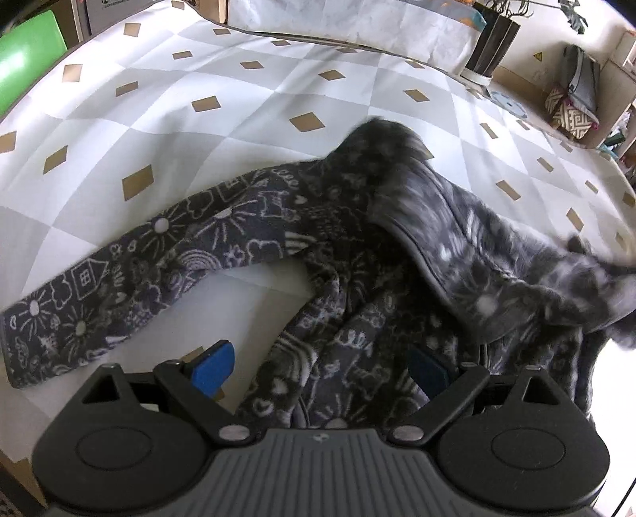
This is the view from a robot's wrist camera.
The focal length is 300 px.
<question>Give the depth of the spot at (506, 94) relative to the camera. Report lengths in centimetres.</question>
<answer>approximately 123.8 cm</answer>
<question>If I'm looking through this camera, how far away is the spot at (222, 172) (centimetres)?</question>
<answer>approximately 30.7 cm</answer>
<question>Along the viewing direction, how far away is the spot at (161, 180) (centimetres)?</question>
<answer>approximately 29.5 cm</answer>
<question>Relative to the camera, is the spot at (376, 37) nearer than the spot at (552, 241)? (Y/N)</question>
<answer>N</answer>
